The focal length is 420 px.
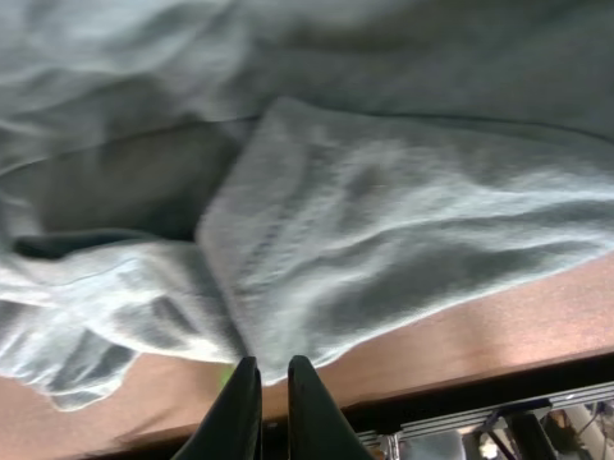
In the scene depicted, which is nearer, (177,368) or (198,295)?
(198,295)

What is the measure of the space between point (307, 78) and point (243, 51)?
1.4 cm

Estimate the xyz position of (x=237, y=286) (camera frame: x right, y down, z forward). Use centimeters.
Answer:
(-1.5, 1.2, 8.8)

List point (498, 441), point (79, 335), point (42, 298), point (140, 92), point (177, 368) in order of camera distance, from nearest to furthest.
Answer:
point (140, 92) → point (42, 298) → point (79, 335) → point (177, 368) → point (498, 441)

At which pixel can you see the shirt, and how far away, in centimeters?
(406, 219), 8.9 centimeters

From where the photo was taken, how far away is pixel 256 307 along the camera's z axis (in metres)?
0.091

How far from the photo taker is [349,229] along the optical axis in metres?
0.087

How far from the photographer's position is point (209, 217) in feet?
0.280

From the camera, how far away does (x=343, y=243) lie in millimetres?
89

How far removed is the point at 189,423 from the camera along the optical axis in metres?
0.318

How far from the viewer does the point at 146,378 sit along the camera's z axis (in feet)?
0.808

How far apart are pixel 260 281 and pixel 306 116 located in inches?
1.39

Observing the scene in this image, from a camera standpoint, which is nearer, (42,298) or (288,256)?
(288,256)

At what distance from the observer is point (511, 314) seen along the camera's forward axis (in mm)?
253

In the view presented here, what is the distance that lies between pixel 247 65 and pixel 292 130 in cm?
1.6

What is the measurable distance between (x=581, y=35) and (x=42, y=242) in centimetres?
12.4

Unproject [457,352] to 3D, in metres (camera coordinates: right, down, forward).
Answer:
(0.101, 0.082, 0.286)

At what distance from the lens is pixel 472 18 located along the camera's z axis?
3.44 inches
